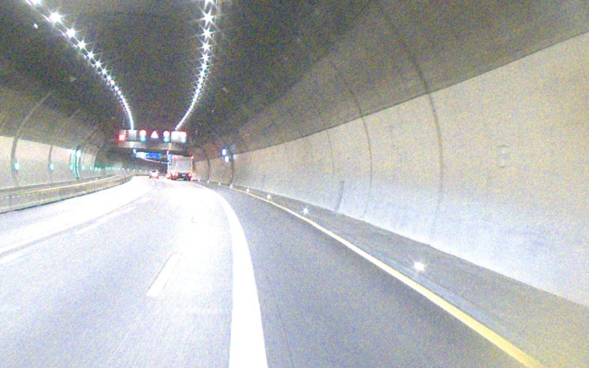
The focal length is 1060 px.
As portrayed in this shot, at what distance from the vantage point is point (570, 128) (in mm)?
13326

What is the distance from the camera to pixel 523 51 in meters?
14.5

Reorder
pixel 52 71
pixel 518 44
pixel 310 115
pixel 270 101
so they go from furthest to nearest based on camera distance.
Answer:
1. pixel 52 71
2. pixel 270 101
3. pixel 310 115
4. pixel 518 44

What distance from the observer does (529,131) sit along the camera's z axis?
1529 cm

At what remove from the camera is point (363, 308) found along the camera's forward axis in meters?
12.2

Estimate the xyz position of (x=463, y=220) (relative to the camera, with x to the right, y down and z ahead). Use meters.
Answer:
(3.10, 0.63, 19.46)

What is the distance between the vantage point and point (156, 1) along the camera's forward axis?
4239 cm

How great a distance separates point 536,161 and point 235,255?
628 centimetres

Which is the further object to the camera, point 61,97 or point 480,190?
point 61,97

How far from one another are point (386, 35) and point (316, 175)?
83.9 ft

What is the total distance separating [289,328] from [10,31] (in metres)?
35.8

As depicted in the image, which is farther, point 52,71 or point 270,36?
point 52,71

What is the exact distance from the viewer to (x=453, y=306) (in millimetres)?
12371

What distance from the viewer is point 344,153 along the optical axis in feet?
125

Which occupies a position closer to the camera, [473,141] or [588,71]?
[588,71]

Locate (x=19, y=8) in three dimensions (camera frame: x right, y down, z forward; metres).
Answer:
(-10.61, -6.45, 40.53)

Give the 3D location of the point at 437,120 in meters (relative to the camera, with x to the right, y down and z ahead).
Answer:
(2.91, -1.25, 21.63)

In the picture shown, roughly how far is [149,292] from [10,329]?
3141 millimetres

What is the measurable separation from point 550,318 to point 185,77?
65613 millimetres

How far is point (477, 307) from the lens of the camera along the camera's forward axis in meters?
11.8

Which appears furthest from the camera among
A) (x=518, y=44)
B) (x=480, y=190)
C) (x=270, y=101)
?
(x=270, y=101)

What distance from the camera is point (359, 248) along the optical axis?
21.3 metres

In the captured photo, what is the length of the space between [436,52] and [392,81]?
521cm
